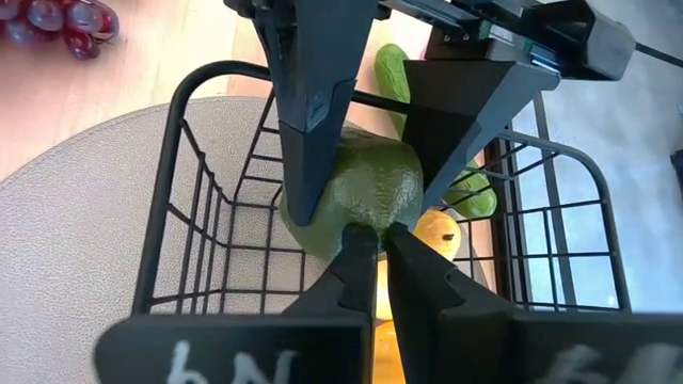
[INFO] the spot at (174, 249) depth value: 20.8 cm
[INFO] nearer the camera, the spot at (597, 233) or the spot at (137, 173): The spot at (137, 173)
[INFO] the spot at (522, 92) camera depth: 12.0 cm
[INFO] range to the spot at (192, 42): 25.0 cm
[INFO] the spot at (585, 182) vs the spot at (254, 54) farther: The spot at (585, 182)
